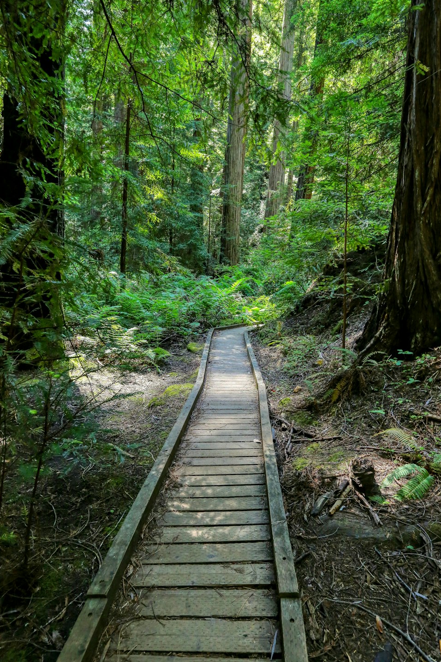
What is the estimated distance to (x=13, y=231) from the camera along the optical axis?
194 cm

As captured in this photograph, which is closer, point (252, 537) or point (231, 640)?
point (231, 640)

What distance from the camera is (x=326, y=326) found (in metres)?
8.34

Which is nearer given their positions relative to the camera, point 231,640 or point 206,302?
point 231,640

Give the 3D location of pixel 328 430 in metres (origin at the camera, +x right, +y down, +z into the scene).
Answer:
(1.29, 1.19, 4.46)

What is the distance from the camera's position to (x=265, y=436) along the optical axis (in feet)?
14.4

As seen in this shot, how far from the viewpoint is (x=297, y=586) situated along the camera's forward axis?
7.51 feet

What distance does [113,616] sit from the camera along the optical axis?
224 centimetres

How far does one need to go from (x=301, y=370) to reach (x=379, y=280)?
103 inches

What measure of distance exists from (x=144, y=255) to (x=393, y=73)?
625cm

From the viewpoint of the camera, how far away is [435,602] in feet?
7.53

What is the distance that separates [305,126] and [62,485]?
22.5 feet

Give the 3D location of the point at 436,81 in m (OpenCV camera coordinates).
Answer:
(2.52, -2.91, 4.38)

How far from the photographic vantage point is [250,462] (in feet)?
13.2

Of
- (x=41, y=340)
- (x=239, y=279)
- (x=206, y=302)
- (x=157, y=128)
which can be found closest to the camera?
(x=41, y=340)

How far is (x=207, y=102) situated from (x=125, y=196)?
377 cm

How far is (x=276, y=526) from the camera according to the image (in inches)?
112

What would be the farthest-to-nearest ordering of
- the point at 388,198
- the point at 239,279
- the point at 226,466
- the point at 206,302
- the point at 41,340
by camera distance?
the point at 239,279 → the point at 206,302 → the point at 388,198 → the point at 226,466 → the point at 41,340

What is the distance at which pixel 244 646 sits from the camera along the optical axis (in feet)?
6.77

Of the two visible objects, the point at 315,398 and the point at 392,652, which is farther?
the point at 315,398

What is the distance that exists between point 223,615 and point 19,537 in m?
1.65

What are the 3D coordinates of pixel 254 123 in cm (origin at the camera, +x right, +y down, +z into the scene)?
(30, -178, 323)

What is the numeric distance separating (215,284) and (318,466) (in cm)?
1125
